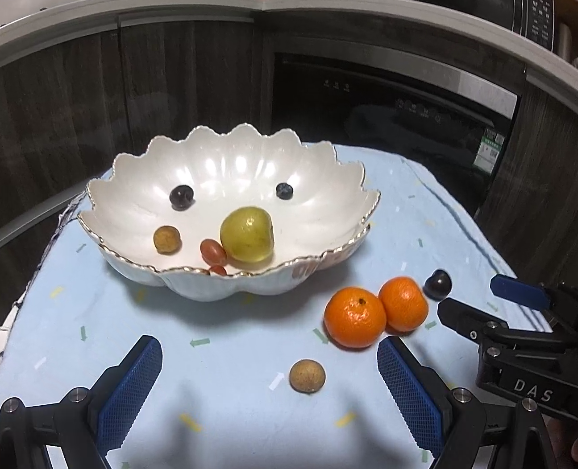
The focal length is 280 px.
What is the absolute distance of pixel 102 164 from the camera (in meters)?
0.470

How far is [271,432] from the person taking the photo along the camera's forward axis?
0.134 m

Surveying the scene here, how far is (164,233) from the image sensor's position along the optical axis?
22.7 centimetres

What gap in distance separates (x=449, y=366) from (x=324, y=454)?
0.123 metres

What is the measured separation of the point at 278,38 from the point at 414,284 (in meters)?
0.689

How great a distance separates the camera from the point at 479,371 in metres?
0.094

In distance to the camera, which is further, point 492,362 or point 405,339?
point 405,339

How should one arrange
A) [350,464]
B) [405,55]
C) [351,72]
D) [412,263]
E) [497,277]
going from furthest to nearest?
[351,72], [405,55], [412,263], [497,277], [350,464]

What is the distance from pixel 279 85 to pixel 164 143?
47.2cm

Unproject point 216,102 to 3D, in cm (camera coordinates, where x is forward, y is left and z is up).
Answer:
(62.5, 17.6, 34.1)

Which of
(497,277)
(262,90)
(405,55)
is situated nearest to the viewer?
(497,277)

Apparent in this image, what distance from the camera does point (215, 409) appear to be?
14.2 centimetres

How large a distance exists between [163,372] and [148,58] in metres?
0.577

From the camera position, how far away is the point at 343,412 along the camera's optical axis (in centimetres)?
14.8

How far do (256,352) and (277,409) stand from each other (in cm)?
4.5

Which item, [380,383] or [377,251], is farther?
[377,251]

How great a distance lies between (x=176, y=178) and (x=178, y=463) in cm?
30.7

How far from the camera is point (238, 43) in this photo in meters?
0.568

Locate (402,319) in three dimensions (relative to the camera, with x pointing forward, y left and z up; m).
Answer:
(0.186, -0.086, -0.062)

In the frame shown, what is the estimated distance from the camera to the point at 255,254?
0.722 ft

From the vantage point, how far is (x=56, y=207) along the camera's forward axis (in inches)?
16.32

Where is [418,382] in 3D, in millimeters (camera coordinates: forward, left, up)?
(74, -44, -47)

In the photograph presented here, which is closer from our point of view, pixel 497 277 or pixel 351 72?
pixel 497 277
